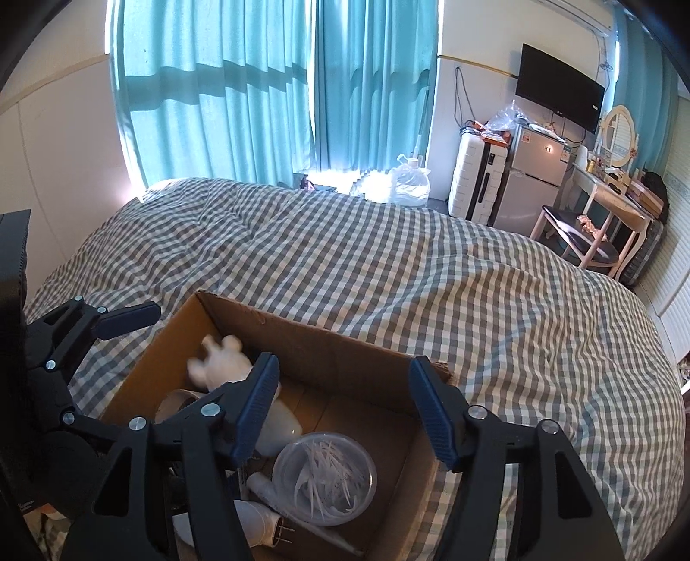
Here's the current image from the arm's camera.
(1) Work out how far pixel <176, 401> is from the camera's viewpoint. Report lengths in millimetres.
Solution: 178 mm.
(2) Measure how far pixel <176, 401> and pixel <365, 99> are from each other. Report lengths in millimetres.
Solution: Around 2139 mm.
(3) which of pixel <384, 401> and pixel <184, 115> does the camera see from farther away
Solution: Pixel <184, 115> is the farther one.
